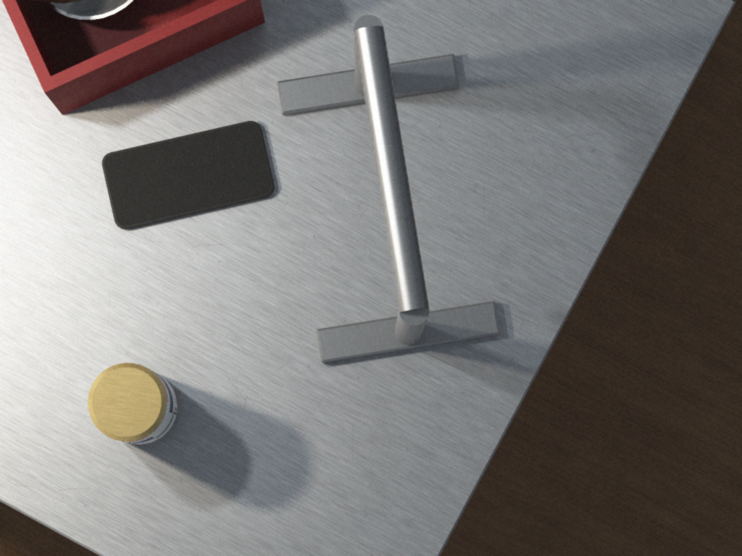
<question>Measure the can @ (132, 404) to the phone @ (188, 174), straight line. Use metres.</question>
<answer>About 0.24 metres apart.</answer>
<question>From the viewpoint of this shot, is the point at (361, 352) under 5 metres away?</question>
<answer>yes</answer>
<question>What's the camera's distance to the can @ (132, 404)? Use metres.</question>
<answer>The camera is 1.97 metres from the can @ (132, 404).</answer>
